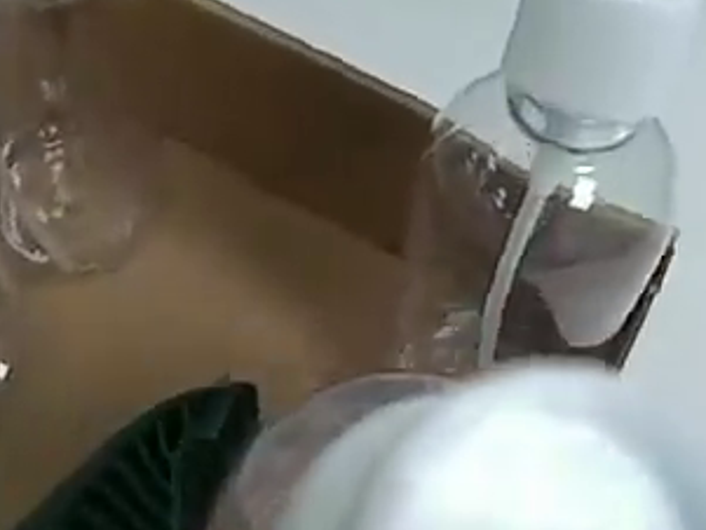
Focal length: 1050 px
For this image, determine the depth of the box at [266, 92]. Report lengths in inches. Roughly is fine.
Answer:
about 10 inches
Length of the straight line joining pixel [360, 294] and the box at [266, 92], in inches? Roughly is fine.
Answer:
about 2 inches
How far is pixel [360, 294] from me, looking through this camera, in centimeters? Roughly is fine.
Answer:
about 28 centimeters
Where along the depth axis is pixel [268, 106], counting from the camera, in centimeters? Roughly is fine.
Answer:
about 27 centimeters
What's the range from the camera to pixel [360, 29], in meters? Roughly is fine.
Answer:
about 0.33 meters
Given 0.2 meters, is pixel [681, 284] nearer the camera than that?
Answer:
no
